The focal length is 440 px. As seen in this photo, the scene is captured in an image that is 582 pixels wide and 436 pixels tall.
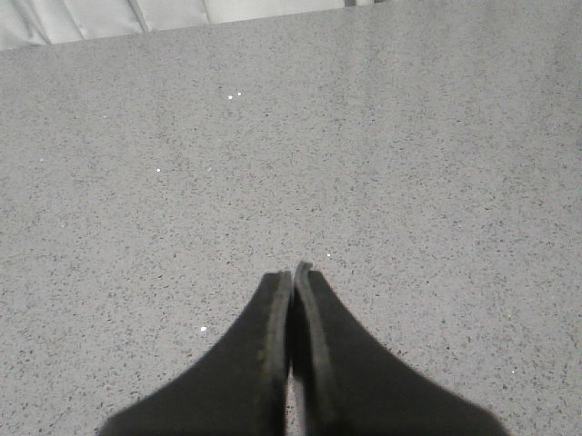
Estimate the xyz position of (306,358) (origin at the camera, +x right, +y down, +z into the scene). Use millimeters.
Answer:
(3, 32, 88)

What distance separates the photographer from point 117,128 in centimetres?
51.1

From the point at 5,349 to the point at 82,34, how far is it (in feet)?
1.558

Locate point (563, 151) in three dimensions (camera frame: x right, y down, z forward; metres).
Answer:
(0.258, -0.044, 0.427)

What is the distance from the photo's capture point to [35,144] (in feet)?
1.656

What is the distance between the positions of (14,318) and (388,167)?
1.144 feet

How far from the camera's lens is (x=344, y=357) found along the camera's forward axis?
76 mm

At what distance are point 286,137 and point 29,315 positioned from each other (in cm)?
28.4

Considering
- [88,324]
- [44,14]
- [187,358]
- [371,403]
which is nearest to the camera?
[371,403]

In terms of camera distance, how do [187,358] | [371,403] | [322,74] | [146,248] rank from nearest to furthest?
[371,403] → [187,358] → [146,248] → [322,74]

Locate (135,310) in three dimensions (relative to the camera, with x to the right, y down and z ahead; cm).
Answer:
(-12.3, 8.9, 35.5)

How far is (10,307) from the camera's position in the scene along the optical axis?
0.367 metres

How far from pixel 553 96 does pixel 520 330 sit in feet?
0.934

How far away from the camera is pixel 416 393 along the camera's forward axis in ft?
0.218

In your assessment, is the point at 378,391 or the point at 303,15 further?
the point at 303,15

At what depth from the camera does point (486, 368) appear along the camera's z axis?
0.992ft

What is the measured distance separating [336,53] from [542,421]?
1.475 ft

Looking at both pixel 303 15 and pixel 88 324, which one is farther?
pixel 303 15

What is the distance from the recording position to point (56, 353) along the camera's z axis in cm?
33.7

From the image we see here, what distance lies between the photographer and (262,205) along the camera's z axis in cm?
41.6

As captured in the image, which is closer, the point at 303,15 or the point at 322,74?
the point at 322,74

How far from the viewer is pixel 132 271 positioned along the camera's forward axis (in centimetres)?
38.0

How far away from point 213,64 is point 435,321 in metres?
0.420
